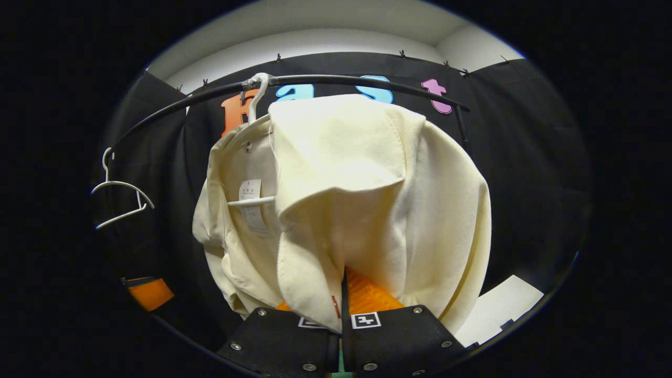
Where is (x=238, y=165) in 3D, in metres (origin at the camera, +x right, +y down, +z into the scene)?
(-0.134, -0.043, 0.198)

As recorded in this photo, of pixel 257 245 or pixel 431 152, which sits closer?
pixel 431 152

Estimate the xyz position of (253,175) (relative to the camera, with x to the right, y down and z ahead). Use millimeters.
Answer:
(-105, -25, 192)

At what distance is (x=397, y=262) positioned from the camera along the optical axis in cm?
10.3

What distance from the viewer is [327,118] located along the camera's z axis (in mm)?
100

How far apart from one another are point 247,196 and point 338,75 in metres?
0.23

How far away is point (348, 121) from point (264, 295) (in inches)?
12.24

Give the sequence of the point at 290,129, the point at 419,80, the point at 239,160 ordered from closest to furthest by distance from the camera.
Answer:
the point at 290,129
the point at 239,160
the point at 419,80

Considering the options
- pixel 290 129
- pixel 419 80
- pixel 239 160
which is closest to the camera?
pixel 290 129

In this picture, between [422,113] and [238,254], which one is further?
[422,113]

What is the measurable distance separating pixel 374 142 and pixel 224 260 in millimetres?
279

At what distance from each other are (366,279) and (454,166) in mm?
108

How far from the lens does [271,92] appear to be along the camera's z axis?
70.7cm

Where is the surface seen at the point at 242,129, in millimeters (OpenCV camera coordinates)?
(-117, -90, 171)

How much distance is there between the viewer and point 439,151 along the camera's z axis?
92 mm

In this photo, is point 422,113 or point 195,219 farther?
point 422,113

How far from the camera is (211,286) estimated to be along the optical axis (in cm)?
64.5

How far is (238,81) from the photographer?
67.9cm

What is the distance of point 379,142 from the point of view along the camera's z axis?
97mm

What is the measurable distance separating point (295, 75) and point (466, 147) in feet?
1.17

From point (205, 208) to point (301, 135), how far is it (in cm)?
22.9

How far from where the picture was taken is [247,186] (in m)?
0.20

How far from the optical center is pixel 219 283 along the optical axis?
0.721 feet
